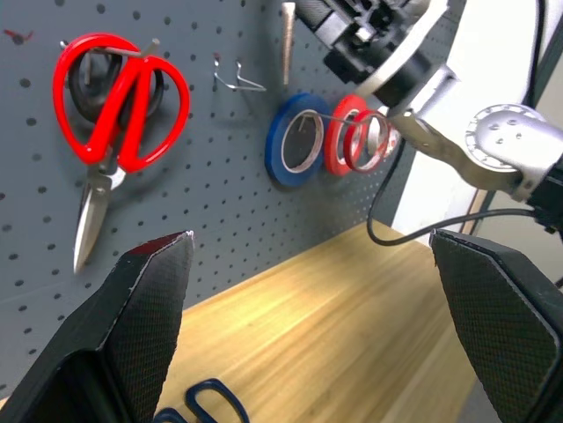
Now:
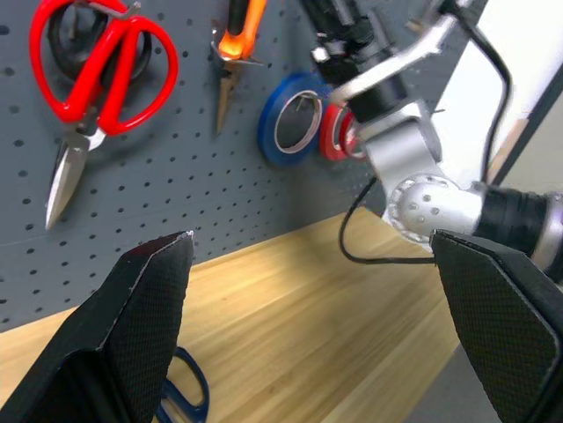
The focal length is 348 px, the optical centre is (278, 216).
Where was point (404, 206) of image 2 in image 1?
moved
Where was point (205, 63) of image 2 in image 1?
[210, 94]
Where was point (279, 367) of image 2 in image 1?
[316, 388]
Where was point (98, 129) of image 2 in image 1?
[119, 168]
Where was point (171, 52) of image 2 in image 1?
[182, 85]
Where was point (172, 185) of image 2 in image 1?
[188, 216]
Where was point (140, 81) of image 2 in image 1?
[153, 118]
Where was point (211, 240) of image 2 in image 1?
[230, 267]
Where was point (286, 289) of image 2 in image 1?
[310, 308]
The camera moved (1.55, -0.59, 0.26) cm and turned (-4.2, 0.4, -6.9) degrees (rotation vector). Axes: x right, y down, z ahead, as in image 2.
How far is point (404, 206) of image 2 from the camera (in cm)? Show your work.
Match in image 1: it moved, so can't triangulate
Estimated depth: about 27.1 cm
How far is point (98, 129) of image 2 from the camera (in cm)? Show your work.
Match in image 1: (119, 168)
Lens distortion: small
With the camera's turn undone = (119, 168) rotated by (4.2, -0.4, 6.9) degrees = (122, 122)
Shift in x = 122 - 98 = 24 px
Pixels from centre = 122 - 278 = -156 px
Depth = (focal length * move right - pixels from centre * move ahead) / shift = (348 * 1.55 - (-156) * 0.26) / 24 = (539.4 - (-40.56)) / 24 = 579.96 / 24 = 24.2 cm
